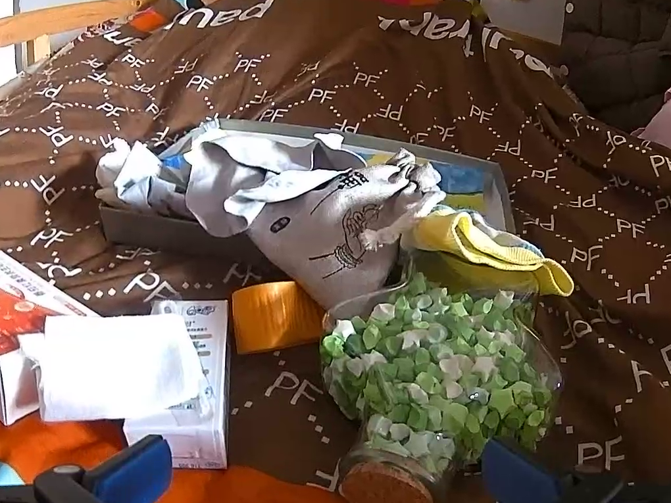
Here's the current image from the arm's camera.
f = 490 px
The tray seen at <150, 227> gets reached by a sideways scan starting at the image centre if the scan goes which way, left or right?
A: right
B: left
B
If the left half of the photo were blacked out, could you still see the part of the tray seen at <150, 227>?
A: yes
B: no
B
